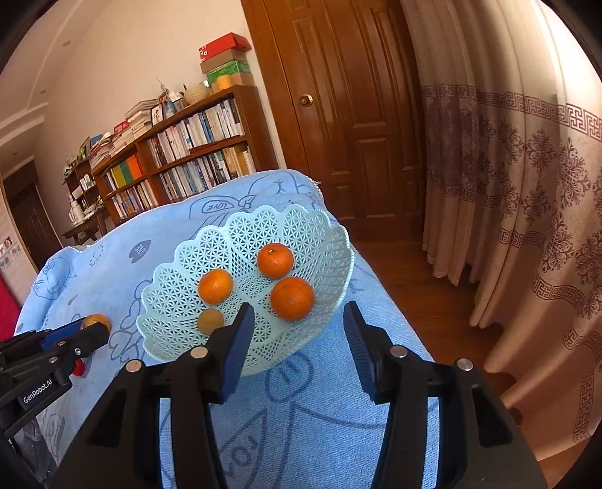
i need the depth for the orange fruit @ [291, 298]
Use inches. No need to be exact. Around 7 in
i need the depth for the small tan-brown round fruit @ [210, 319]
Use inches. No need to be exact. Around 8 in
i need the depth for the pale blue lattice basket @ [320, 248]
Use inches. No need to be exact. Around 9 in
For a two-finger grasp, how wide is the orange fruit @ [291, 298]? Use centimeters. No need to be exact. Around 4 cm
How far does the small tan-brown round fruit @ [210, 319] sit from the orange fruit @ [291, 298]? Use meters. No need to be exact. Around 0.08 m
